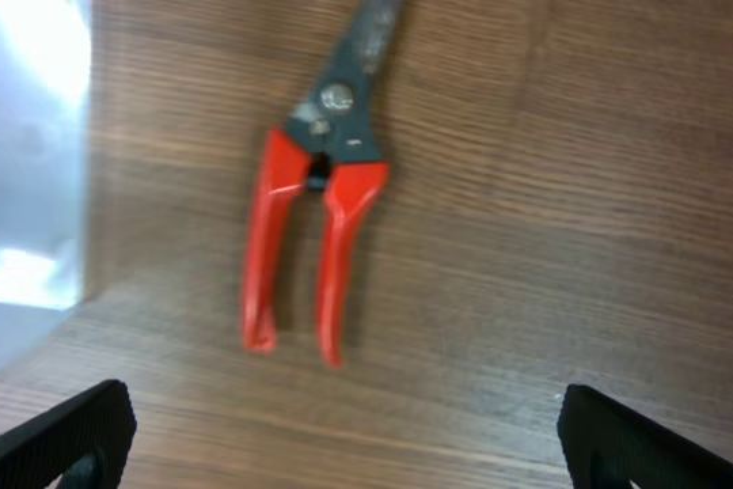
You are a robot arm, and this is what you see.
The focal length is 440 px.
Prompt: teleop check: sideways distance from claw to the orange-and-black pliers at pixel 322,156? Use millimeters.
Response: 11 mm left.

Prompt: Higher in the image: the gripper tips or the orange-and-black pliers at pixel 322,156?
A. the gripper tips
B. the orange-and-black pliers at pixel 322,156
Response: B

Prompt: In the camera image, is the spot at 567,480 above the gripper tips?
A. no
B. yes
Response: A

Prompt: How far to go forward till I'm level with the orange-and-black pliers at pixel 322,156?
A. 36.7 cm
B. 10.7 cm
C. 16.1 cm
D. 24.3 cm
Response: B

